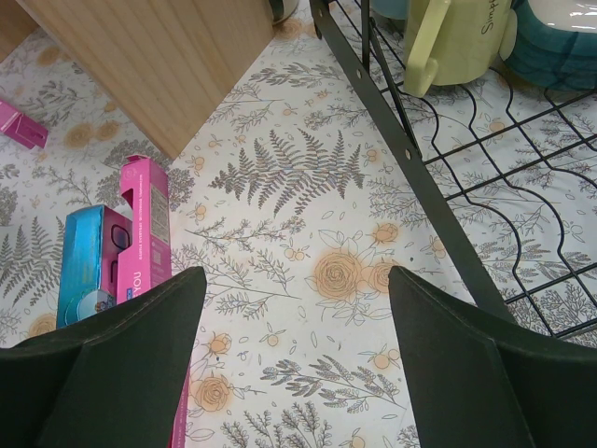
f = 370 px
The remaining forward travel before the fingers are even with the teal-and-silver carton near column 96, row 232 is 4.9 inches.
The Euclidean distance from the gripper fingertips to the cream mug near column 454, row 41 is 10.0 inches.
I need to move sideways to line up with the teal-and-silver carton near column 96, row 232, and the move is 7.1 inches left.
